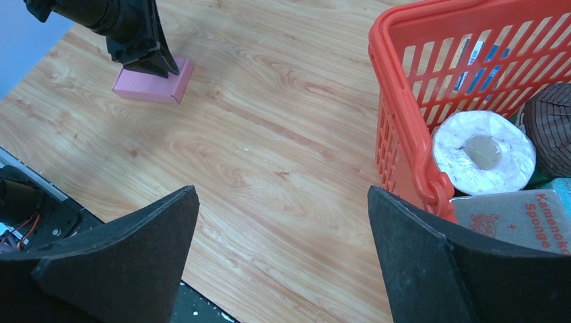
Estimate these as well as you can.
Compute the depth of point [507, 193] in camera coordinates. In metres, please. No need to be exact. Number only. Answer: 0.27
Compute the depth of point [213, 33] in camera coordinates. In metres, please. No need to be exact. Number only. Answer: 0.57
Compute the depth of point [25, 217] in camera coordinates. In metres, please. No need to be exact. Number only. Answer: 0.45
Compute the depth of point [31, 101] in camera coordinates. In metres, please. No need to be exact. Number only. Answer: 0.57
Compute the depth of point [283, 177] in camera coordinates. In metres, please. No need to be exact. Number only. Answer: 0.44
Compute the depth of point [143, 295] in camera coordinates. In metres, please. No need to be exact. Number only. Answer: 0.09
